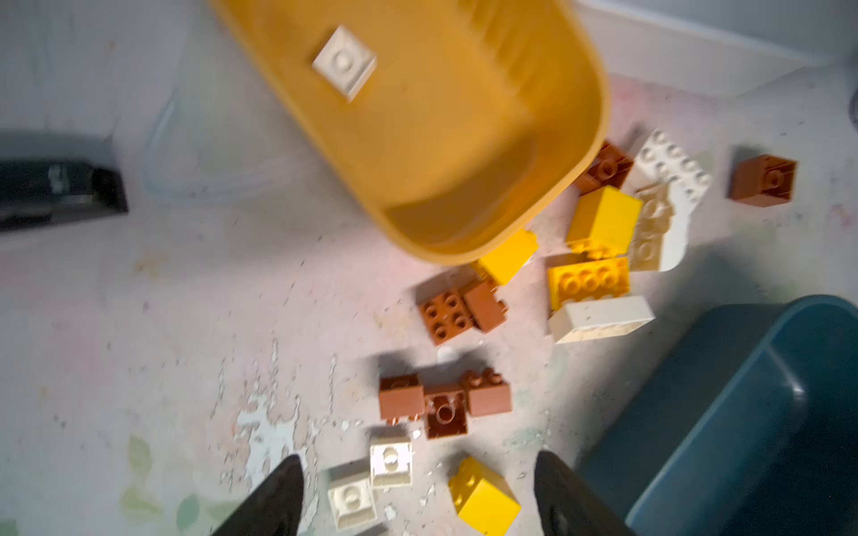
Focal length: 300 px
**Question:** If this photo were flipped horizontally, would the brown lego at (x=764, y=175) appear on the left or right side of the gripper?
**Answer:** left

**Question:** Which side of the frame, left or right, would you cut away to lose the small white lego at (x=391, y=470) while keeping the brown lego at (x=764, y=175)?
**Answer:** left

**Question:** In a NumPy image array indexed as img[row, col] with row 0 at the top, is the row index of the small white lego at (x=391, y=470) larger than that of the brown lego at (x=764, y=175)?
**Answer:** yes

